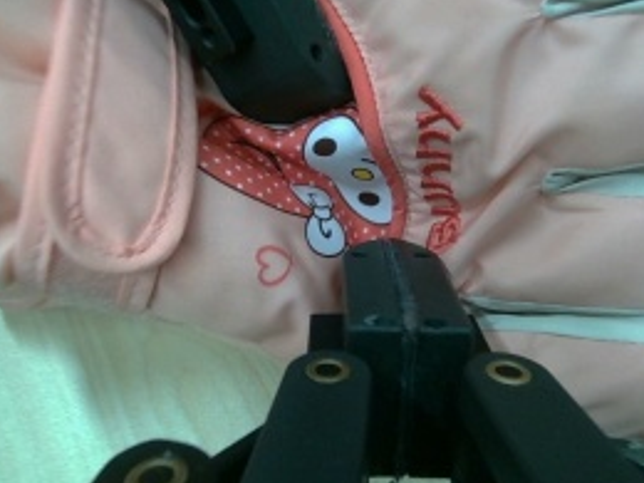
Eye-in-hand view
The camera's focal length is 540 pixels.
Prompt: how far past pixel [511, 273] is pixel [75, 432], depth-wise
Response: About 4.0 cm.

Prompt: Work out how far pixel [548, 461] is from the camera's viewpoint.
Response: About 5.1 cm.

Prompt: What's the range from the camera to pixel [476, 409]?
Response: About 6.2 cm.

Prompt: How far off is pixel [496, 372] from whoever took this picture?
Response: About 6.6 cm.

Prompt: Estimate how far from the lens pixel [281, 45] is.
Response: About 7.3 cm.

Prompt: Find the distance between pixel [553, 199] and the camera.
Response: About 8.9 cm.

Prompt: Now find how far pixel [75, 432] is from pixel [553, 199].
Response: About 12.0 cm.

